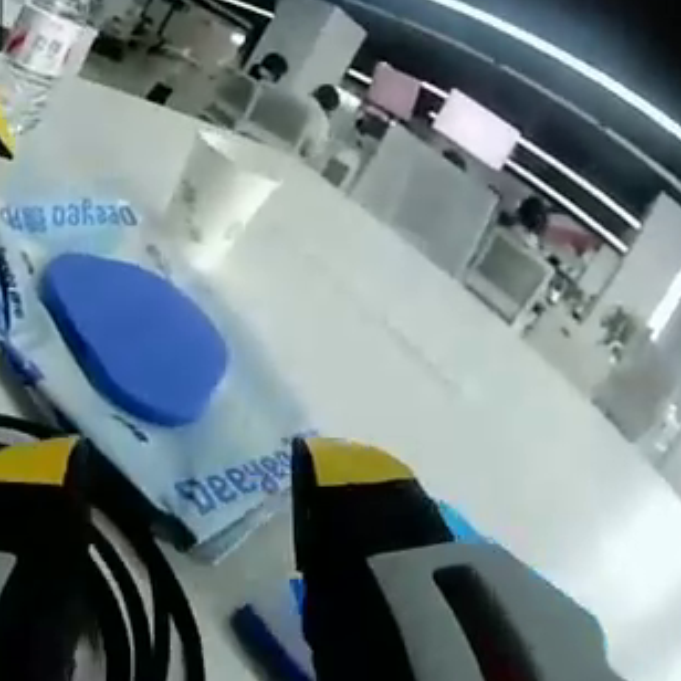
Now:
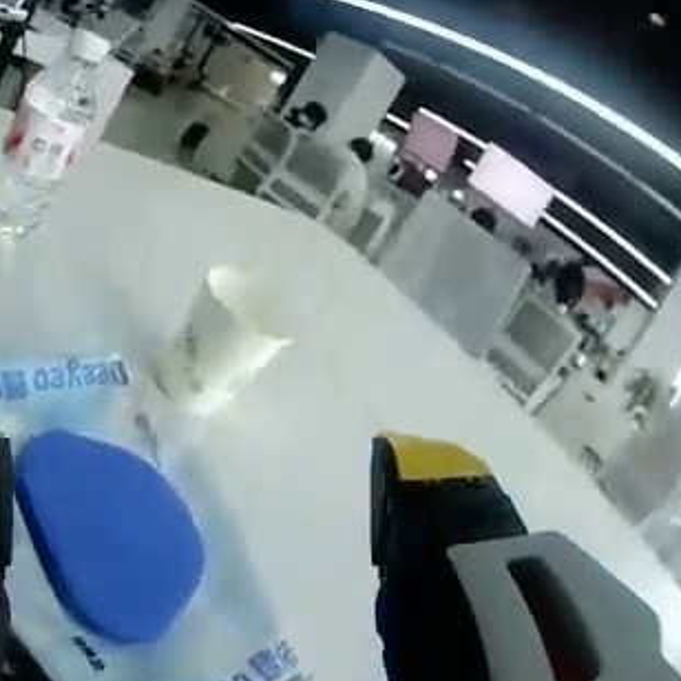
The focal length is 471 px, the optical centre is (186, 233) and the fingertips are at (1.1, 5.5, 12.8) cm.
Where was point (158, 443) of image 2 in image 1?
[169, 268]
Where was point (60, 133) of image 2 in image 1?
[60, 31]
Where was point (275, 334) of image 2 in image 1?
[266, 175]
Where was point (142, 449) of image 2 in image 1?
[156, 269]
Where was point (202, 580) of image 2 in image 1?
[227, 374]
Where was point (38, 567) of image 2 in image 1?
[70, 357]
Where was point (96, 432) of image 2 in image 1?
[112, 254]
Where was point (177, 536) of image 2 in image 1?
[199, 335]
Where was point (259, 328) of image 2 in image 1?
[251, 169]
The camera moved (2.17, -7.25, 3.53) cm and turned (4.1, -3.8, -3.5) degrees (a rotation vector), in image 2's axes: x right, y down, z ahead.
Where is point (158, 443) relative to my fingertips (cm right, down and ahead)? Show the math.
Same point in image 1: (169, 268)
Lens distortion: too large to triangulate
Depth by eye ≈ 23.3 cm
Right of the camera ≈ -1.5 cm
Down from the camera ≈ 11.2 cm
Offset = (right, down, depth) - fingertips = (-1.5, 11.2, 23.3) - (1.1, 5.5, 12.8) = (-2.6, 5.7, 10.5) cm
If I closed now, would that point be between the fingertips? no
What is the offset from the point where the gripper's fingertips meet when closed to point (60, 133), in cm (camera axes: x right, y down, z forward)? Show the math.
Same point in image 1: (60, 31)
Lens distortion: too large to triangulate
Depth by eye ≈ 33.4 cm
Right of the camera ≈ -9.3 cm
Down from the camera ≈ -7.4 cm
Offset = (right, down, depth) - fingertips = (-9.3, -7.4, 33.4) - (1.1, 5.5, 12.8) = (-10.4, -12.9, 20.6) cm
If I closed now, would that point be between the fingertips? no
